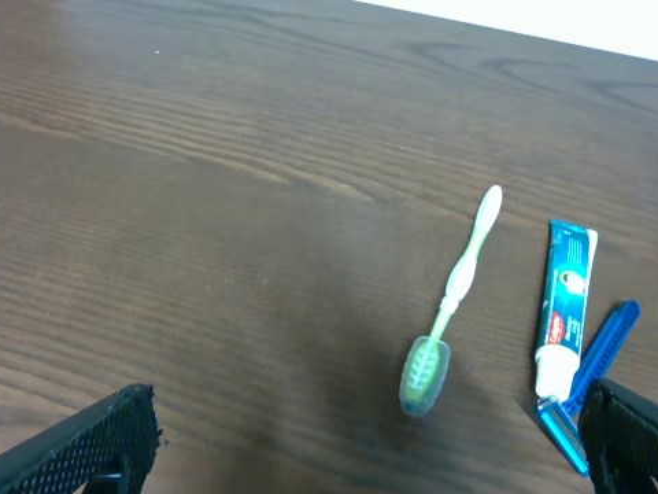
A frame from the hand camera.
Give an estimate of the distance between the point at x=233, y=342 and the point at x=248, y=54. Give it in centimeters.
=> Just about 31.1 cm.
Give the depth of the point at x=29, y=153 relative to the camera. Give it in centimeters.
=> 32.4 cm or so.
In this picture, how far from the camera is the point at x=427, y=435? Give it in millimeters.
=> Its depth is about 210 mm.
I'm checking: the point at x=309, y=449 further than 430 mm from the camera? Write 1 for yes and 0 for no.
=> 0
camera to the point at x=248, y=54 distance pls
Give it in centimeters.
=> Roughly 43.7 cm from the viewpoint.
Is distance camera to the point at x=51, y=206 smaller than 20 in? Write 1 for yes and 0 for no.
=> 1
